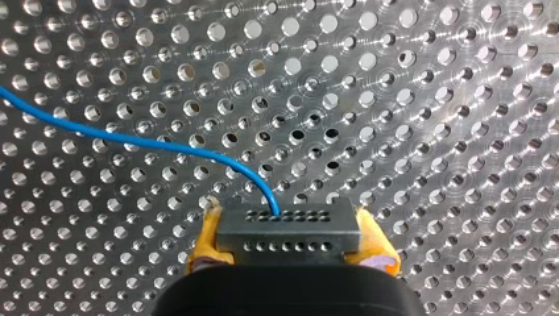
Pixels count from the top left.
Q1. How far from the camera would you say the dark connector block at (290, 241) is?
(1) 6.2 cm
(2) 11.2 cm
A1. 2

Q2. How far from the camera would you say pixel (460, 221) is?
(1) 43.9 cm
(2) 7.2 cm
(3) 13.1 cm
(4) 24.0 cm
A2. 4

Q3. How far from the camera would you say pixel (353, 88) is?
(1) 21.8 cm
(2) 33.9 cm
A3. 1

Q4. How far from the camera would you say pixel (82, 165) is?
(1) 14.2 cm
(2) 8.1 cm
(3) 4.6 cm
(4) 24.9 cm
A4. 4

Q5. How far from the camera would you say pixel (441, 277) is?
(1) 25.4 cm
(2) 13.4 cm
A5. 1

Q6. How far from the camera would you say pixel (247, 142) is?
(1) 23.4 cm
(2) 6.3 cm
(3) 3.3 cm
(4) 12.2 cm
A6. 1

